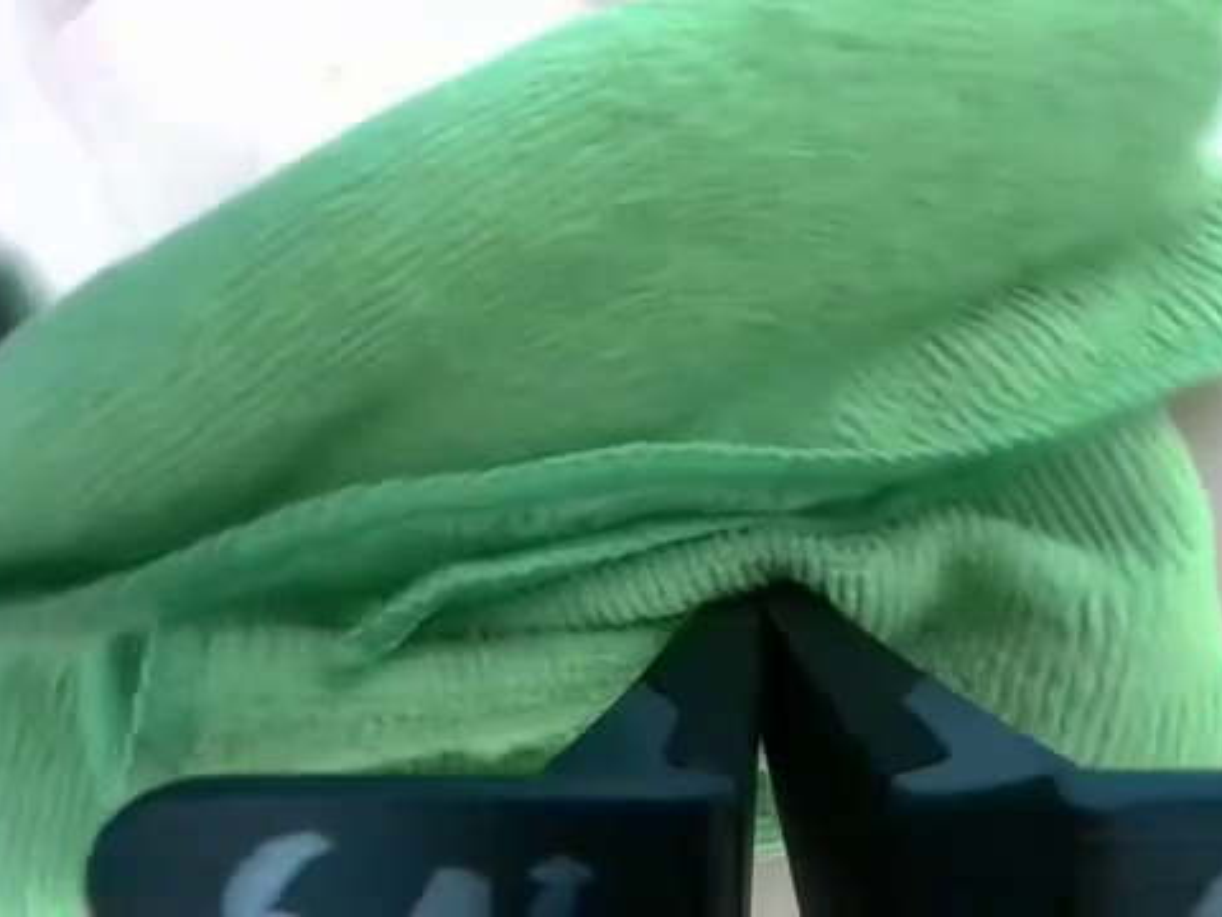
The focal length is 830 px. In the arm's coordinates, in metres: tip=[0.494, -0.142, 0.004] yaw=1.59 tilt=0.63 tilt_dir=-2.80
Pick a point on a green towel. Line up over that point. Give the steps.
Green towel: pixel (706, 566)
Spot straight below the gripper: (753, 613)
Error right in the image ≈ -0.003 m
Error up in the image ≈ 0.004 m
Image right, in the arm's axes = (cos(yaw), sin(yaw)) = (cos(1.59), sin(1.59)) = (-0.019, 1.000)
Image up, in the arm's axes = (-sin(yaw), cos(yaw)) = (-1.000, -0.019)
Move = error right × image right + error up × image up = -0.003 × (-0.019, 1.000) + 0.004 × (-1.000, -0.019) = (-0.004, -0.003) m
New position = tip + move = (0.494, -0.142) + (-0.004, -0.003) = (0.490, -0.145) m
Length of the move = √((-0.004)² + (-0.003)²) = 0.005 m
Lined up before the move (within 0.02 m)? 0.005 < 0.02, so yes
